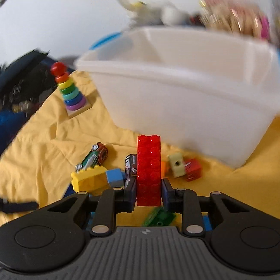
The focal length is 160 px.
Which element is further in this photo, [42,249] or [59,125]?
[59,125]

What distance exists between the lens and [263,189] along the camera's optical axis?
154 millimetres

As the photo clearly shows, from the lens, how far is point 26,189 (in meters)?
0.22

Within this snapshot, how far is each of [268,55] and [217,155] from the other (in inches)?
6.94

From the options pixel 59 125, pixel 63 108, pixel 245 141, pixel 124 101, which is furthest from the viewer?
pixel 63 108

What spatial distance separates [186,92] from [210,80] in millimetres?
36

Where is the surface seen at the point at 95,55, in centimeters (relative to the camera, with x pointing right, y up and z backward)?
(-6.7, 12.7, -21.1)

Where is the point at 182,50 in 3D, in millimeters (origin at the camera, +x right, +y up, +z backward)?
(75, 165, -254)

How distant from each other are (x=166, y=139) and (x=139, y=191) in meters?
0.12

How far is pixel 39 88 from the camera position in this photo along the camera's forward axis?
2.777ft

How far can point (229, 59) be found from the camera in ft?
0.70

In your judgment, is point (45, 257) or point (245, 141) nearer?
point (45, 257)

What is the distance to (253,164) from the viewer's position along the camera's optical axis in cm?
18.1

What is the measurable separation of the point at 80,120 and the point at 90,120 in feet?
0.09

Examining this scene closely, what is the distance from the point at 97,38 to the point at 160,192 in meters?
0.86

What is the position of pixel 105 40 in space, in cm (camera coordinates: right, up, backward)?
(-6.0, 16.8, -23.0)

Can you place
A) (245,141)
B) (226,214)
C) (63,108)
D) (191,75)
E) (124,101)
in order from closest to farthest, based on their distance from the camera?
1. (226,214)
2. (191,75)
3. (245,141)
4. (124,101)
5. (63,108)

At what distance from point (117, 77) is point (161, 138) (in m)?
0.11

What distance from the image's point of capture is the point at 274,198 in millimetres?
140

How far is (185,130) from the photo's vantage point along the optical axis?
0.627 feet

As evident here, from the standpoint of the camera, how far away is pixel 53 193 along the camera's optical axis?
0.21 m

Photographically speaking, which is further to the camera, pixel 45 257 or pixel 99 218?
pixel 99 218

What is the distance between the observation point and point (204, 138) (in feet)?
0.59
